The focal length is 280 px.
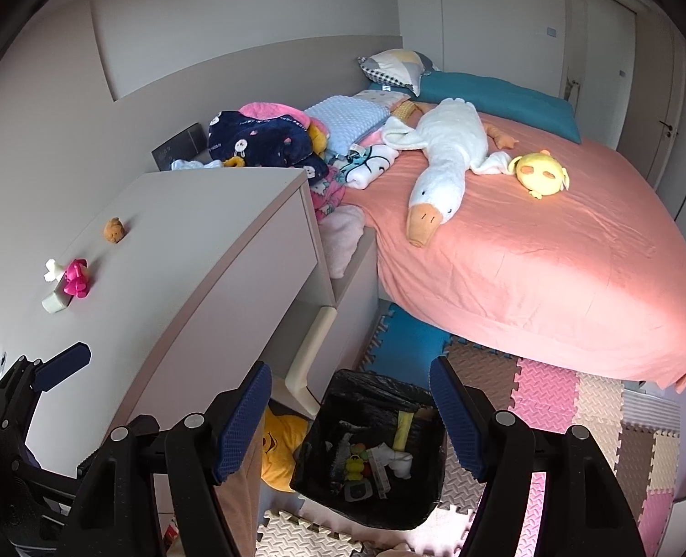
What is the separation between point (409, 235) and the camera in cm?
65.7

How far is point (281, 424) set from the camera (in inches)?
30.58

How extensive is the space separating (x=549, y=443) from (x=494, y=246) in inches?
26.39

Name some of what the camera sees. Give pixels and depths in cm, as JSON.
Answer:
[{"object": "small yellow toy", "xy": [354, 466], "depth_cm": 66.4}, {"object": "long white box", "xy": [379, 471], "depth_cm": 65.4}, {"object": "foam floor mats", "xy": [552, 387], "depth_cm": 74.1}, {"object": "yellow plush", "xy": [282, 447], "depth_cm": 72.6}]

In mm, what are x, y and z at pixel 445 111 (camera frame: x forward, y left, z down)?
(854, -370, -621)

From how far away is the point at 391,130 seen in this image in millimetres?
877

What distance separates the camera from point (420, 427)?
73.3 centimetres

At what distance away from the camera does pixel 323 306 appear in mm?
593

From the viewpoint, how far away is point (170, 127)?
1.814ft

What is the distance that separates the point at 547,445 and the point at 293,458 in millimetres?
872

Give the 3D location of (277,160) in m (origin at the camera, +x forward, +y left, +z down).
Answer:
(0.554, 0.141, -0.254)

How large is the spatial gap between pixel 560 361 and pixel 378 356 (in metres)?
0.679

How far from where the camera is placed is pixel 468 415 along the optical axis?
2.90 inches

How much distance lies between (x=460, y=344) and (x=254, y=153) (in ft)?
2.909

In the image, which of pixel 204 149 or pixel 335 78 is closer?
pixel 204 149

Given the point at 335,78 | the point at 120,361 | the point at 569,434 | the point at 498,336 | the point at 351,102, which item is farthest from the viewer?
the point at 335,78

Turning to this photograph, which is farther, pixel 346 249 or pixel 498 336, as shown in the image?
pixel 498 336

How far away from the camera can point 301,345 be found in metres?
0.541
